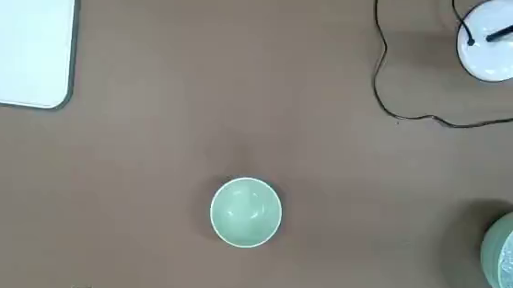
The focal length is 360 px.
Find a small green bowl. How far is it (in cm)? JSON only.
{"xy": [244, 213], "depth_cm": 64.5}
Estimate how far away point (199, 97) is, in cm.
63.4
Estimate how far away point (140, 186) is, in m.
0.65
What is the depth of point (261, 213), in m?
0.64
